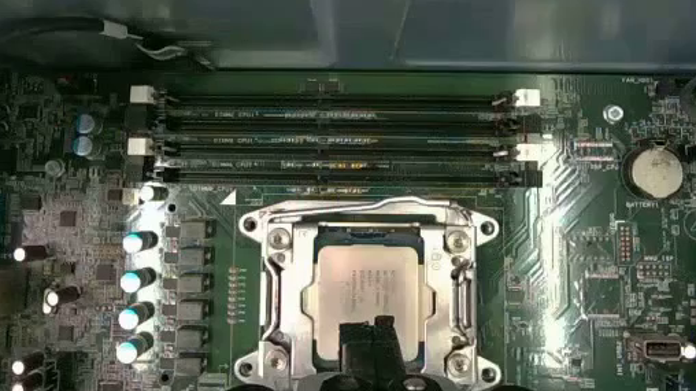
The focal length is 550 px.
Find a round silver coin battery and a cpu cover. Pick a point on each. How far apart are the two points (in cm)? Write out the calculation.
Round silver coin battery: pixel (654, 168), depth ≈ 21.3 cm
Cpu cover: pixel (280, 279), depth ≈ 21.0 cm
Offset across the image ≈ 15.3 cm
Depth offset = 21.3 - 21.0 = 0.3 cm
Straight-line distance = √(offset across the image² + depth offset²) = √(15.3² + 0.3²) = 15.3 cm
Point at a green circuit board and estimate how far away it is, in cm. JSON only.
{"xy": [561, 239], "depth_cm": 21.5}
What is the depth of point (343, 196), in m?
0.217
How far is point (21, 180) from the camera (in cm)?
22.1
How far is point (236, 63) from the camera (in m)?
0.222
